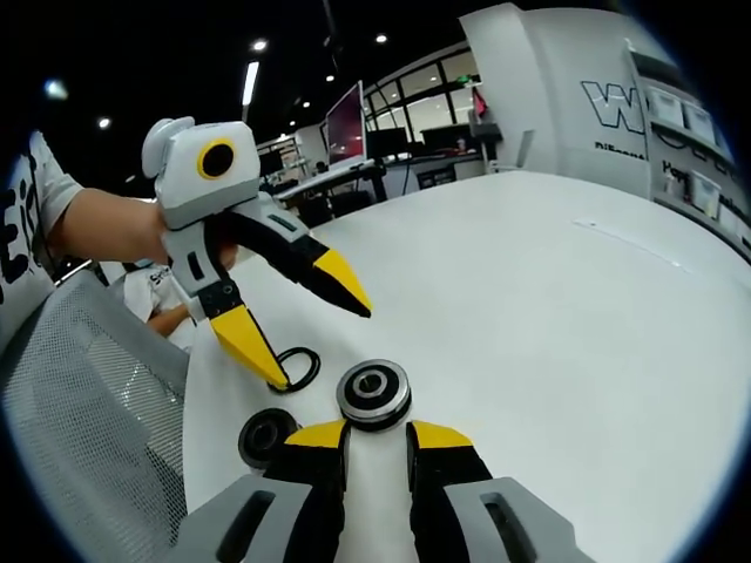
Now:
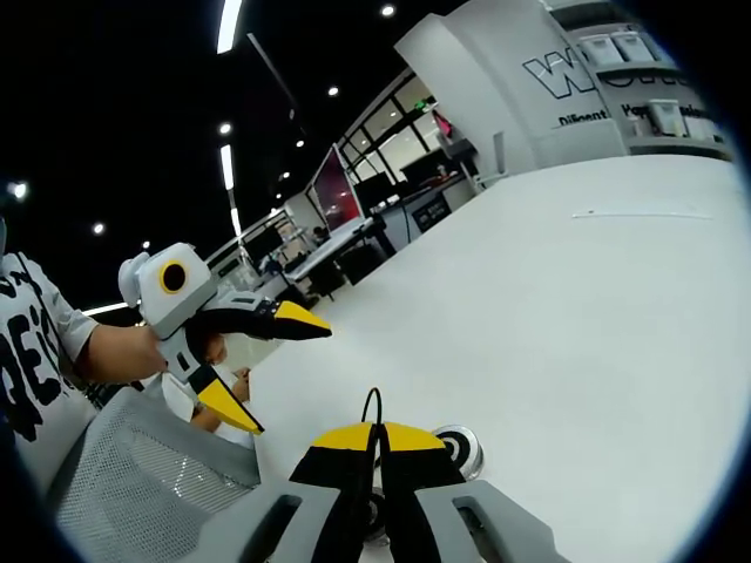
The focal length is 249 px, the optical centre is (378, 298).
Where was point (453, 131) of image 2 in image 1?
[486, 113]
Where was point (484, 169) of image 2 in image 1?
[503, 157]
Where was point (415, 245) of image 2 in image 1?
[412, 198]
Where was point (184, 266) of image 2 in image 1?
moved
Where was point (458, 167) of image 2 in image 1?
[478, 146]
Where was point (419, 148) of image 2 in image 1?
[447, 118]
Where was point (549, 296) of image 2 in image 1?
[530, 278]
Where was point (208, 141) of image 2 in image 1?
[239, 54]
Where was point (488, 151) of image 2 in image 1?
[514, 143]
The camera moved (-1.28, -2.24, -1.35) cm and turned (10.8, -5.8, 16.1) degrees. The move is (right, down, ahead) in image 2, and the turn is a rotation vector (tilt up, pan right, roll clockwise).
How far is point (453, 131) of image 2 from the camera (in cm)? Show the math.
In image 1: (486, 113)
Lens distortion: too large to triangulate
Depth ≈ 193.9 cm
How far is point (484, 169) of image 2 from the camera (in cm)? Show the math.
In image 1: (503, 157)
Lens distortion: too large to triangulate
Depth ≈ 195.6 cm
